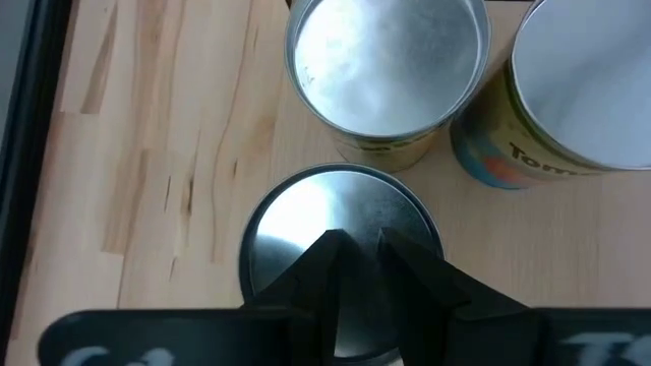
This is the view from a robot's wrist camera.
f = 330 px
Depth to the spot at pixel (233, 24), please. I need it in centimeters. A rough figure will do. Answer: That's 28 centimeters.
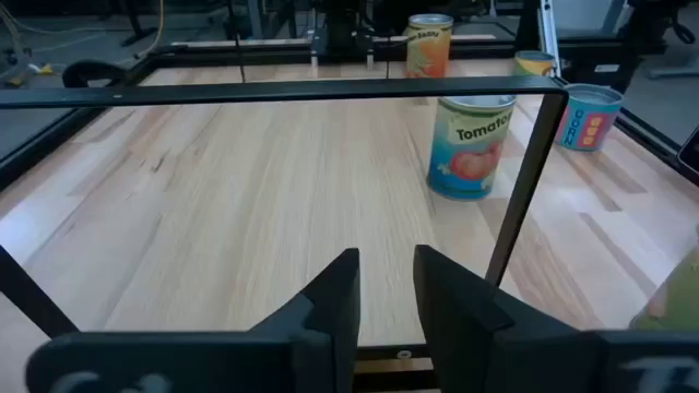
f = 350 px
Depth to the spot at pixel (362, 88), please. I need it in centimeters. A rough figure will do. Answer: That's 10 centimeters.
